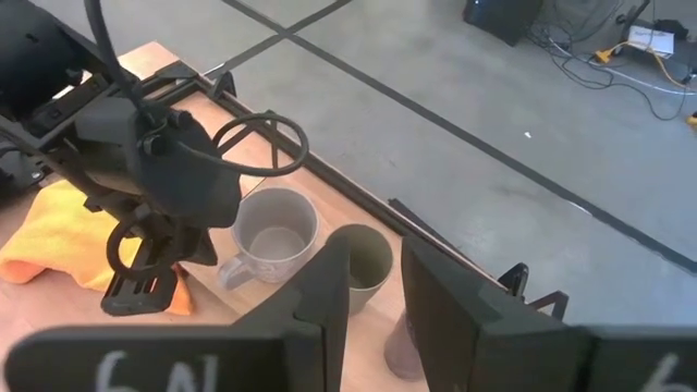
Say how far the tool tip is from the purple cup at pixel [402, 351]. Round it.
0.34 m

How far must the end effector move forward until its tips are level with the olive cup at pixel [363, 259]? Round it.
0.26 m

What's the gripper-frame vertical offset between the gripper's line and the olive cup at pixel [363, 259]? Round it.
Down 0.15 m

